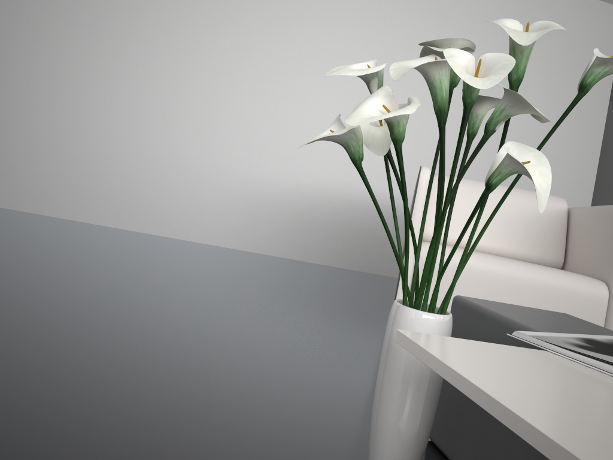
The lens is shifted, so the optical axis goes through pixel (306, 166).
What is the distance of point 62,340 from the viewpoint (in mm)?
1278

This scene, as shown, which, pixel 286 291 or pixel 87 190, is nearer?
pixel 286 291

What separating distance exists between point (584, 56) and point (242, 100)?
2.80 m

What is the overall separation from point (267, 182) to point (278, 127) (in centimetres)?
39

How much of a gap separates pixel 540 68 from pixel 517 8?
506 mm

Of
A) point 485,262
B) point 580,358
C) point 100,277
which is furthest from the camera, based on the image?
point 100,277

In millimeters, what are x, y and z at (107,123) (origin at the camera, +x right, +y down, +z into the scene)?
(-1312, -287, 3474)

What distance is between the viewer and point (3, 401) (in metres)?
0.93

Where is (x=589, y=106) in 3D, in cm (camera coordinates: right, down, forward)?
(229, -49, 427)

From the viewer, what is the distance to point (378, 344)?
186 cm

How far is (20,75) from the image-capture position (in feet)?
11.0

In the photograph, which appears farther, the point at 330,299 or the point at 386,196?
the point at 386,196

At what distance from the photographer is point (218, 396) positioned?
114cm

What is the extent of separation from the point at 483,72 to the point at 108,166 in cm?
319

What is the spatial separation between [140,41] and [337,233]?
74.6 inches

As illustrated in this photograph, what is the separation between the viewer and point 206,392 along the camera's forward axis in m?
1.15

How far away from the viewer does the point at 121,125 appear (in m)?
3.49

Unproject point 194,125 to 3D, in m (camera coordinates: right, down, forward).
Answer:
(-0.77, -0.28, 3.60)

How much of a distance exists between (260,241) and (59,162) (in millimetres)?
1416

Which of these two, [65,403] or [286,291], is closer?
[65,403]

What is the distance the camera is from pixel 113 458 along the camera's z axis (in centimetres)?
82

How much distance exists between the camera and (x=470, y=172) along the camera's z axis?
4038 mm

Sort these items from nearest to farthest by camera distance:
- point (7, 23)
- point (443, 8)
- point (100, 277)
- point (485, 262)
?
point (485, 262) → point (100, 277) → point (7, 23) → point (443, 8)
